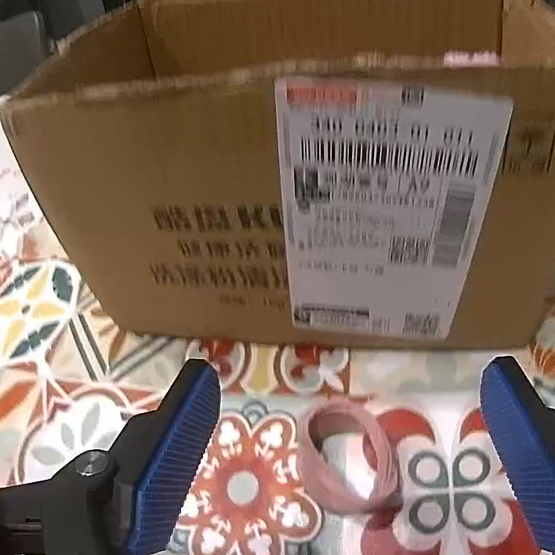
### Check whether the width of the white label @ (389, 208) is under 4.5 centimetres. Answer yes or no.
No

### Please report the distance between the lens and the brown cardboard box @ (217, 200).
17.6 centimetres

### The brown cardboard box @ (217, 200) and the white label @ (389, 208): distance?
6.4 centimetres

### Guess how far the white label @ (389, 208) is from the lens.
17.1 centimetres

